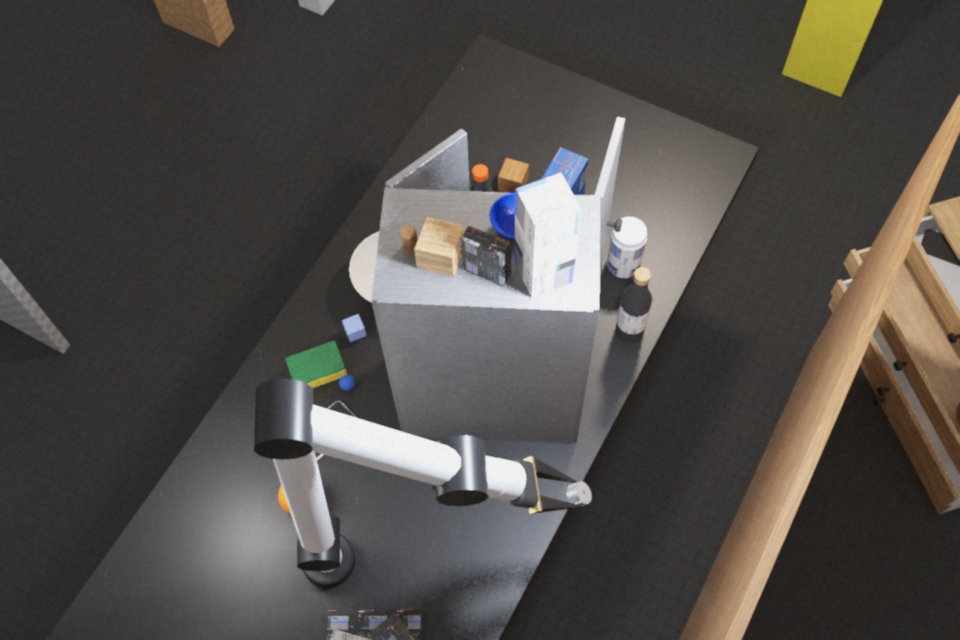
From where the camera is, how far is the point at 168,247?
3.25m

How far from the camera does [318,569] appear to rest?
6.263 ft

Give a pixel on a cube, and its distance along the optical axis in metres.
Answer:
(354, 328), 2.207 metres

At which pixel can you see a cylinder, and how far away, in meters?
[409, 239], 1.640 meters

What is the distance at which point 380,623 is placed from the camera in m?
1.94

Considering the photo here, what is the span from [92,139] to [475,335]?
2205 millimetres

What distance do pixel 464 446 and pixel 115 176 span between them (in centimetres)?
223.5

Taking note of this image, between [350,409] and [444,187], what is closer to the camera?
[444,187]

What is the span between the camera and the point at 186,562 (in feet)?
6.64

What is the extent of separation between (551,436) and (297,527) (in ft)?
1.84

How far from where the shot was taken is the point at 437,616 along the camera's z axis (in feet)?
6.46

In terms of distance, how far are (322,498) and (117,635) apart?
1.952 feet

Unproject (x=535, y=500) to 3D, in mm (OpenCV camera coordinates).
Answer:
(85, 277, 1650)

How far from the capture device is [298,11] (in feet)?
12.08

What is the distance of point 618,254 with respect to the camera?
7.254 feet

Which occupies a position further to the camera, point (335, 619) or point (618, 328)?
point (618, 328)

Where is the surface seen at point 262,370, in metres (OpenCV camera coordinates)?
(-0.447, 0.104, 2.207)

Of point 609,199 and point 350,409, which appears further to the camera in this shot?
point 350,409

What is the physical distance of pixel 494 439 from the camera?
83.57 inches
